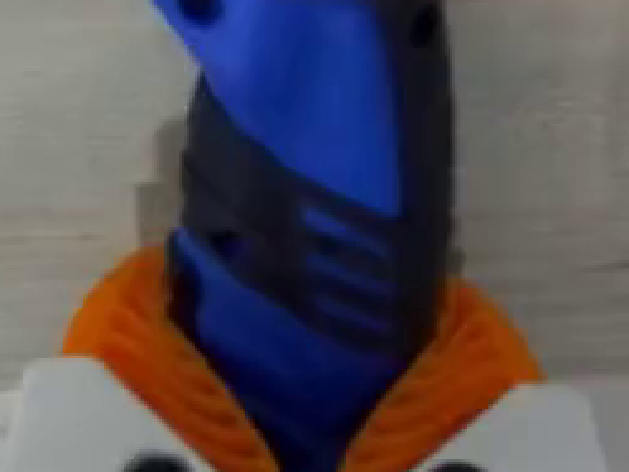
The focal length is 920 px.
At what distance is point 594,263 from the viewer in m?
0.20

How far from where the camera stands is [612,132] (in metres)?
0.19

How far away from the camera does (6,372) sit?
0.22 meters

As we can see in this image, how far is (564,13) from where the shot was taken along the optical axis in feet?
0.57

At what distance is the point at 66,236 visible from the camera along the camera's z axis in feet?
0.66

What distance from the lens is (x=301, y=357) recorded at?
15.9 cm

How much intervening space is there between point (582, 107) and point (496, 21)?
0.03m

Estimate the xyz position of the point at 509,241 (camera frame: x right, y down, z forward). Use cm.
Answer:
(4.2, 0.1, 20.2)

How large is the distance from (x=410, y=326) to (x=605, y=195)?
0.06m

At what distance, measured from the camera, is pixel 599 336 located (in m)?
0.22

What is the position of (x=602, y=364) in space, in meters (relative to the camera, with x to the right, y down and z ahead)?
(0.068, 0.030, 0.221)

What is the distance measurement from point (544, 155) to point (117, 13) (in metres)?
0.09

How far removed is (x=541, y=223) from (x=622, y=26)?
44 millimetres

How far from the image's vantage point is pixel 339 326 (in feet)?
0.51

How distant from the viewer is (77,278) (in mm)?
207

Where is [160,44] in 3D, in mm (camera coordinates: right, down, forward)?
(-30, -37, 178)
